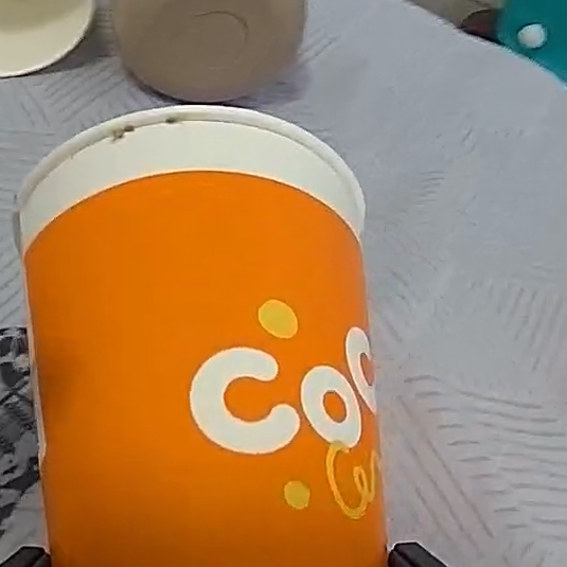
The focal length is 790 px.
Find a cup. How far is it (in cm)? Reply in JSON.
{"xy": [204, 378], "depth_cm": 12.0}
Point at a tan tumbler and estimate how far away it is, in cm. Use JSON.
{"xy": [209, 1], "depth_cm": 25.2}
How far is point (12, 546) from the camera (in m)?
0.181
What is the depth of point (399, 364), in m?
0.233
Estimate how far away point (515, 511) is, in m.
0.209
